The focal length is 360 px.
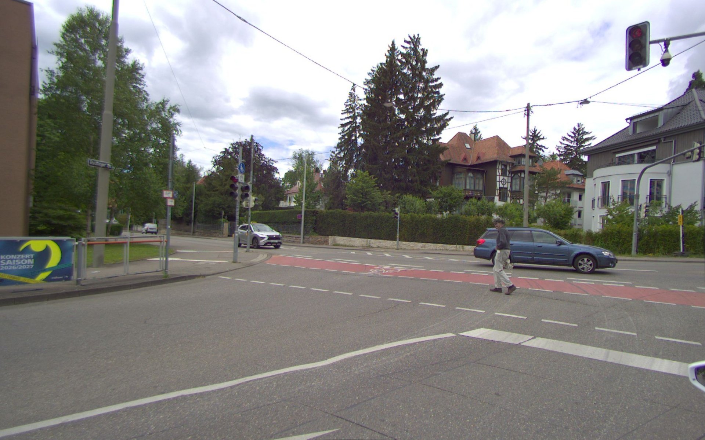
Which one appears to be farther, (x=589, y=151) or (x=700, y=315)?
(x=589, y=151)

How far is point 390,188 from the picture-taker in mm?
44534

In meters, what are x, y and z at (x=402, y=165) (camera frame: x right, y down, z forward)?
(5.51, -6.46, 42.28)

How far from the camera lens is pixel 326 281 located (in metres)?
8.87

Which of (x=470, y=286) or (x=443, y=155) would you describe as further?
(x=443, y=155)

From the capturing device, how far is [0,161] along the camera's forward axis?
14479 millimetres

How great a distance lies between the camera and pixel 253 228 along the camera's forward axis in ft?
79.3

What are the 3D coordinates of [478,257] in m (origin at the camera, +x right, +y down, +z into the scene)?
(4.70, 1.29, 13.72)

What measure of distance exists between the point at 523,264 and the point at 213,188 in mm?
49163

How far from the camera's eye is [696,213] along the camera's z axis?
94.2ft

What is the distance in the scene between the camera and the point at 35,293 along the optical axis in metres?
7.12

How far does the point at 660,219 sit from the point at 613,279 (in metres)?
24.3

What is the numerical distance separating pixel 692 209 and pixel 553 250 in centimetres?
2336

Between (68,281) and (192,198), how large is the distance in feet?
182

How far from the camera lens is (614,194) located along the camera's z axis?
33.0m

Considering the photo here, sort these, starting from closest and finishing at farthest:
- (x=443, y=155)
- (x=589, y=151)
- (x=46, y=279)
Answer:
(x=46, y=279)
(x=589, y=151)
(x=443, y=155)

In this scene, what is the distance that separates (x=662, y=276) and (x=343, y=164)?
50.8 metres

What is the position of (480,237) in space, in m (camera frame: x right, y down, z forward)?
(4.76, 0.55, 13.79)

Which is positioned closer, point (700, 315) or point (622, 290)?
point (700, 315)

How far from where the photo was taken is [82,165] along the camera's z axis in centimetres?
1659

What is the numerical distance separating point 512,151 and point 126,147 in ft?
161

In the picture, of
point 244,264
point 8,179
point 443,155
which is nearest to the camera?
point 244,264

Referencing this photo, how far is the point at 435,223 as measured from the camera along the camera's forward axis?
28984 millimetres
